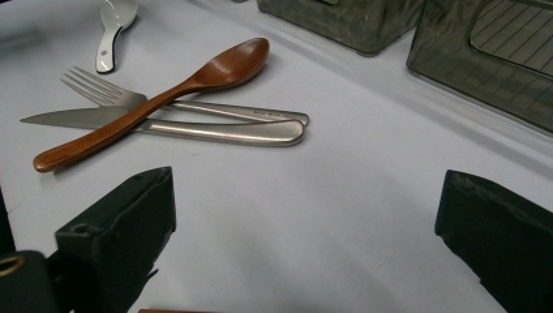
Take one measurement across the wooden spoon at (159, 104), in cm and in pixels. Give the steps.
Physical span ≈ 17.6 cm
Edges: (34, 167), (267, 50)
Span in pixels = sqrt((267 - 34)^2 + (167 - 50)^2) = 261 px
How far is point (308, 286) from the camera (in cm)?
12.6
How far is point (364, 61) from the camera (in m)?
0.222
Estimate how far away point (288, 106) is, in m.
0.201
